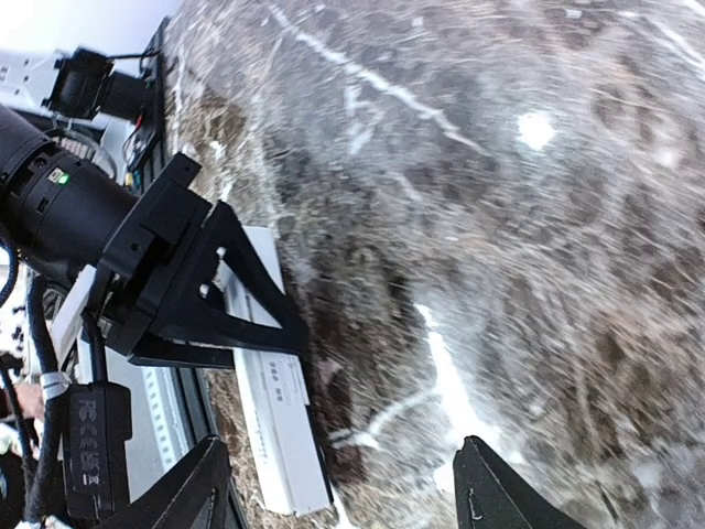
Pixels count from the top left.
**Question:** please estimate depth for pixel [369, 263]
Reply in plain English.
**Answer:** The range from the camera to pixel [369, 263] is 17 cm.

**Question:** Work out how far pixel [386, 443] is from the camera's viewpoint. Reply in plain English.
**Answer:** Pixel [386, 443] sits 16 cm from the camera.

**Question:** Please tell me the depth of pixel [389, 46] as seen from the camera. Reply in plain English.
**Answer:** In camera coordinates, pixel [389, 46] has a depth of 18 cm.

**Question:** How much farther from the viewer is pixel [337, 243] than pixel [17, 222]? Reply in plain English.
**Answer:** Behind pixel [17, 222], at a greater camera distance, sits pixel [337, 243], by 7 cm.

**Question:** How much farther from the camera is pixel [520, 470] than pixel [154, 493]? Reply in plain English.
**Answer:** Along the optical axis, pixel [520, 470] is offset behind pixel [154, 493] by 6 cm.

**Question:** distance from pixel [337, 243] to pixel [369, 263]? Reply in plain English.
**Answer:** The actual distance between pixel [337, 243] and pixel [369, 263] is close to 2 cm.

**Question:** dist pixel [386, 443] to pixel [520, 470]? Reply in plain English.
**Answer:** Taking depth into account, pixel [386, 443] and pixel [520, 470] are 6 cm apart.

